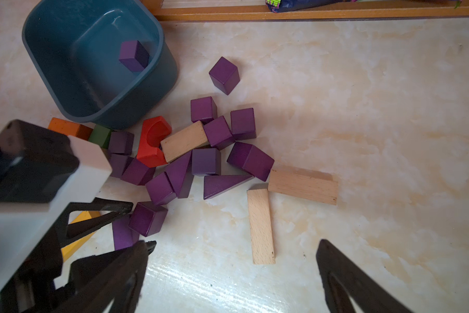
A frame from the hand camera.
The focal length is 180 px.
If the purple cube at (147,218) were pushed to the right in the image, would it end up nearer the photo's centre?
yes
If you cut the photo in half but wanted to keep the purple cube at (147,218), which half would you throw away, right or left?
right
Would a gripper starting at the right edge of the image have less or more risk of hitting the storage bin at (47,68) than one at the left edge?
less
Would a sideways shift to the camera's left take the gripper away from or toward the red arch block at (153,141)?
toward
